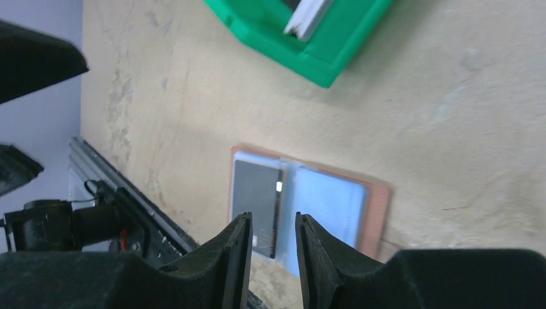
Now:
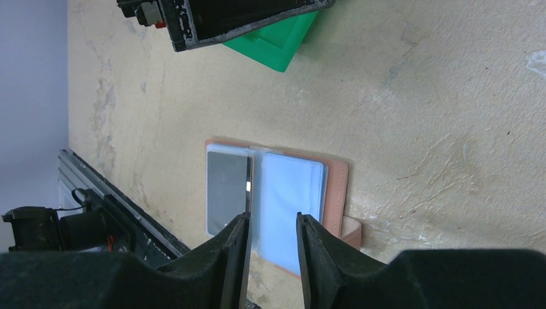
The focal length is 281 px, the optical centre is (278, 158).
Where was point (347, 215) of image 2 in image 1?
[385, 240]
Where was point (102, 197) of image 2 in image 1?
[115, 189]
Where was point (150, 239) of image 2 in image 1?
[165, 237]
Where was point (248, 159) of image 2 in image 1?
[280, 172]
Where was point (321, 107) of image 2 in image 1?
[363, 125]
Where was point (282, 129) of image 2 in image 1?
[318, 144]
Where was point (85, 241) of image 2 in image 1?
[98, 234]
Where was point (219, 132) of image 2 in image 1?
[246, 138]
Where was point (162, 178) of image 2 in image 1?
[181, 178]
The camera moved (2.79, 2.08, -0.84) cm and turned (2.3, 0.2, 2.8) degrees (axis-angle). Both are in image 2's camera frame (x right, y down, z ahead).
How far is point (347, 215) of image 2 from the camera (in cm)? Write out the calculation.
In image 1: (385, 240)
Lens distortion: small
With the camera's turn undone = (385, 240) rotated by (-2.3, -0.2, -2.8) degrees = (389, 247)
Shift in x = 389 - 347 = 42 px
Pixels from centre = 389 - 278 = 111 px
Depth = (focal length × move right - pixels from centre × move ahead) / shift = (281 × 2.79 - 111 × (-0.84)) / 42 = (783.99 - (-93.24)) / 42 = 877.23 / 42 = 20.9 cm
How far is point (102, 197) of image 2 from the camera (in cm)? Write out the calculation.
In image 1: (115, 189)
Lens distortion: small
With the camera's turn undone = (115, 189) rotated by (-2.3, -0.2, -2.8) degrees = (115, 209)
Shift in x = 115 - 102 = 13 px
Pixels from centre = 115 - 278 = -163 px
Depth = (focal length × move right - pixels from centre × move ahead) / shift = (281 × 2.79 - (-163) × (-0.84)) / 13 = (783.99 - 136.92) / 13 = 647.07 / 13 = 49.8 cm
